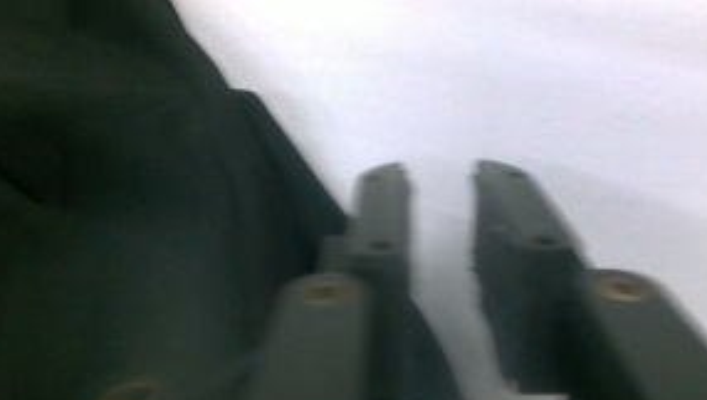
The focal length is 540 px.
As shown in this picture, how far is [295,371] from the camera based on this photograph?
0.195 feet

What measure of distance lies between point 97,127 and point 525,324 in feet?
0.502

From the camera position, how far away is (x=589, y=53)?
14.6cm

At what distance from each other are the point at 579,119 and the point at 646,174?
0.89 inches

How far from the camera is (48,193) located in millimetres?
181

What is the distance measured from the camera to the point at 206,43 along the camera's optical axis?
183 mm

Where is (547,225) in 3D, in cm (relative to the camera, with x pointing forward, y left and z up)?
(7.9, -2.9, -0.4)

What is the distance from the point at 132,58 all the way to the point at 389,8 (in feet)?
0.296

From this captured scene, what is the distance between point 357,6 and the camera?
6.68 inches

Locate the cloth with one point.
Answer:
(18,186)

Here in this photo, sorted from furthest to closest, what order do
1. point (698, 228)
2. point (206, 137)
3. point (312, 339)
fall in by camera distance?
point (206, 137), point (698, 228), point (312, 339)

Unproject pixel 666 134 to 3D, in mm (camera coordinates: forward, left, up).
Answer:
(137, -83, 17)

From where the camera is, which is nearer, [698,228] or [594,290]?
[594,290]

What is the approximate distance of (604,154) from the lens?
14.1 cm

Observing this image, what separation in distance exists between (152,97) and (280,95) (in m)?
0.044

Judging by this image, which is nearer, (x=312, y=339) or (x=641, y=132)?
(x=312, y=339)

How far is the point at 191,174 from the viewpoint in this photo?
171mm

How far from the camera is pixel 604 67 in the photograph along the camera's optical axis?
0.144 meters
